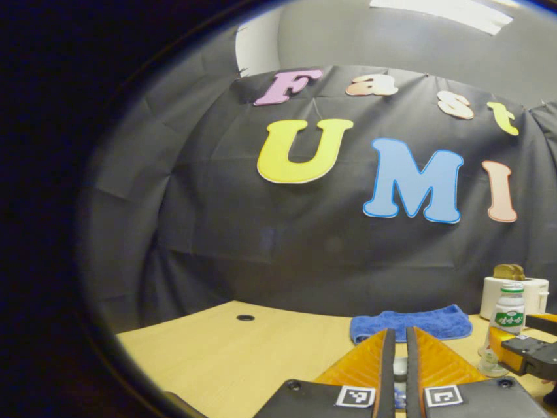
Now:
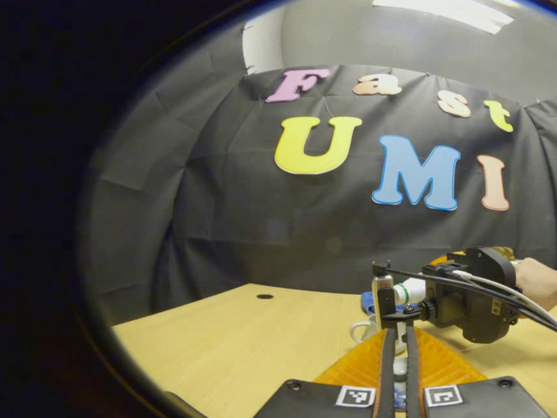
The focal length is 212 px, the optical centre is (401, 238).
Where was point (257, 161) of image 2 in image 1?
[239, 169]
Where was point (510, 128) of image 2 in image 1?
[515, 131]
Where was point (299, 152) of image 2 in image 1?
[283, 159]
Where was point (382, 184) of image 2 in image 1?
[374, 194]
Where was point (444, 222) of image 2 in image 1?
[446, 236]
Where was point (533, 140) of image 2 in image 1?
[540, 144]
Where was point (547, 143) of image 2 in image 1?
[555, 147]
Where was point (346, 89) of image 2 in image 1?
[338, 90]
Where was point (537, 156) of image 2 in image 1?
[544, 161]
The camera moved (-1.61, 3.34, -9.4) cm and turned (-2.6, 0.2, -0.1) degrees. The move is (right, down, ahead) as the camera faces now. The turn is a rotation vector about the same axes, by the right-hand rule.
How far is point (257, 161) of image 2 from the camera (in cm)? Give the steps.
In image 1: (239, 169)
Lens distortion: too large to triangulate
Depth by eye ≈ 63.4 cm
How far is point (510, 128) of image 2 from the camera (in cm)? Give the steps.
In image 1: (515, 131)
Lens distortion: too large to triangulate
Depth by eye ≈ 93.3 cm
